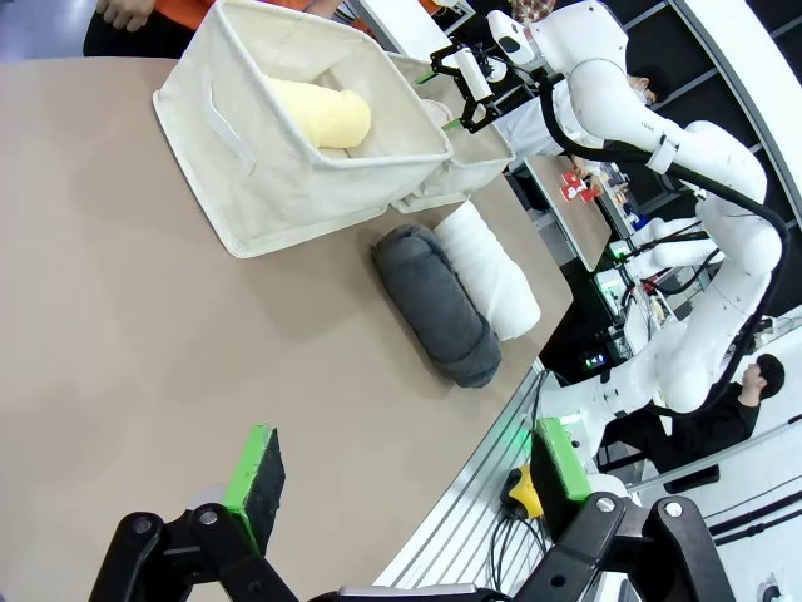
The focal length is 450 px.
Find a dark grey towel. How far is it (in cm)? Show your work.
Location: (414, 266)
Opposite edges: (392, 232), (484, 384)
Span in the image = sqrt((484 - 392)^2 + (384 - 232)^2) = 178 px
True span: about 20.9 cm
Depth = focal length * true span / span in the image = 450 * 20.9 / 178 = 52.8 cm
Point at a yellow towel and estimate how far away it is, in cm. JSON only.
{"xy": [332, 118], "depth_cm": 51.6}
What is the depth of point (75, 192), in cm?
30.0
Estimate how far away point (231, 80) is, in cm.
33.7
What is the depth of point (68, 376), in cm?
24.8
